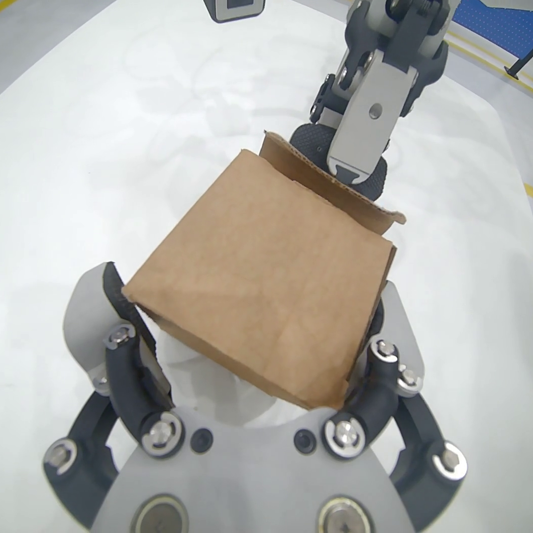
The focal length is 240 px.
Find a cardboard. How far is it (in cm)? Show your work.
Pixel: (269, 278)
Edge pixels: (188, 212), (367, 326)
Apparent size = sqrt((367 - 188)^2 + (326 - 212)^2) = 212 px
Actual size ≈ 8.2 cm
Distance = focal length * actual size / apparent size = 240 * 8.2 / 212 = 9.3 cm
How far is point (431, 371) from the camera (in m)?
0.18
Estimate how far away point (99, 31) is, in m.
0.23
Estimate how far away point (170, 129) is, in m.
0.21
